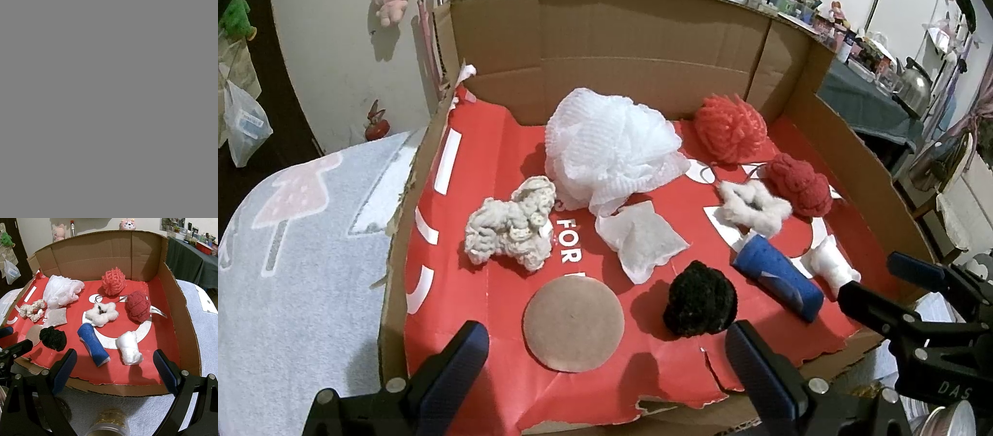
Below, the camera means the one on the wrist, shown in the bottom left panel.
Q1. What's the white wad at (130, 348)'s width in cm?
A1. 2.6 centimeters

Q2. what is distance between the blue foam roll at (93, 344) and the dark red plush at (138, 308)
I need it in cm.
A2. 9.6 centimeters

